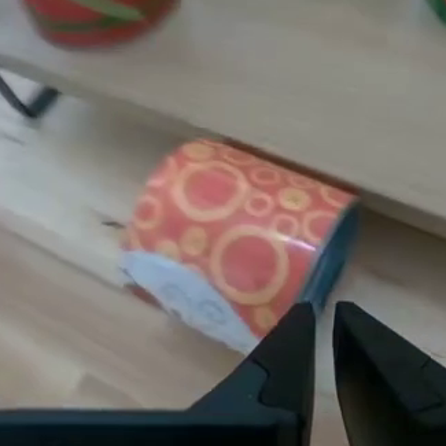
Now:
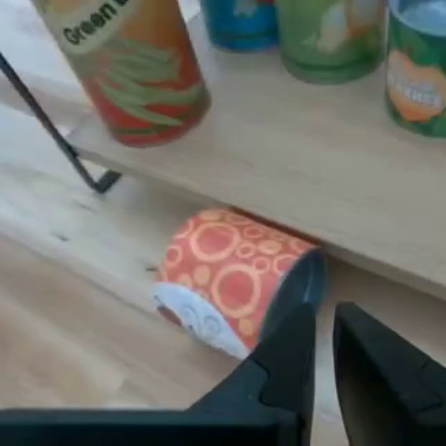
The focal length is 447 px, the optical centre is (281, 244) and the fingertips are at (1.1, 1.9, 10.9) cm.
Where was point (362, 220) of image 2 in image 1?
[414, 159]
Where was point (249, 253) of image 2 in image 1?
[264, 208]
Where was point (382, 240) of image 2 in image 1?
[444, 189]
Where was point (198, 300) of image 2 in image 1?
[191, 278]
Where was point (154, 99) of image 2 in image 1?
out of view
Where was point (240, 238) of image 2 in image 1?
[248, 185]
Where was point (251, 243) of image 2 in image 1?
[266, 194]
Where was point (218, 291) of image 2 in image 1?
[221, 266]
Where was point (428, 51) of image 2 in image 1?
out of view
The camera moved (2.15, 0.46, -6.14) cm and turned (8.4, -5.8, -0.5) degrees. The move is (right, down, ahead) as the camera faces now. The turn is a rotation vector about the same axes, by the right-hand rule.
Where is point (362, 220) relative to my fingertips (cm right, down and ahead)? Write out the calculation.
Match in image 1: (414, 159)
Lens distortion: small
Without the rotation = (414, 159) rotated by (-8.4, 5.8, 0.5) degrees = (463, 225)
Disparity in x = 463 − 362 = 101 px
Pixels from centre = 463 − 281 = 182 px
Depth = (focal length × move right − pixels from centre × move ahead) / disparity = (447 × 2.15 − 182 × (-6.14)) / 101 = (961.05 − (-1117.48)) / 101 = 2078.53 / 101 = 20.6 cm
Right of the camera = (x − centre x) × depth / focal length = (362 − 281) × 20.6 / 447 = 3.7 cm
Down from the camera = (y − centre y) × depth / focal length = (220 − 244) × 20.6 / 447 = -1.1 cm
Offset = (right, down, depth) − fingertips = (3.7, -1.1, 20.6) − (1.1, 1.9, 10.9) = (2.6, -3.0, 9.7) cm
Between the fingers? no
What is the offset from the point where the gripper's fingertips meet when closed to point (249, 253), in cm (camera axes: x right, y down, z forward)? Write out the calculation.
Match in image 1: (264, 208)
Lens distortion: small
Without the rotation = (264, 208) rotated by (-8.4, 5.8, 0.5) degrees = (309, 274)
Disparity in x = 309 − 249 = 60 px
Pixels from centre = 309 − 281 = 28 px
Depth = (focal length × move right − pixels from centre × move ahead) / disparity = (447 × 2.15 − 28 × (-6.14)) / 60 = (961.05 − (-171.92)) / 60 = 1132.97 / 60 = 18.9 cm
Right of the camera = (x − centre x) × depth / focal length = (249 − 281) × 18.9 / 447 = -1.4 cm
Down from the camera = (y − centre y) × depth / focal length = (253 − 244) × 18.9 / 447 = 0.4 cm
Offset = (right, down, depth) − fingertips = (-1.4, 0.4, 18.9) − (1.1, 1.9, 10.9) = (-2.5, -1.5, 8.0) cm
Between the fingers? no
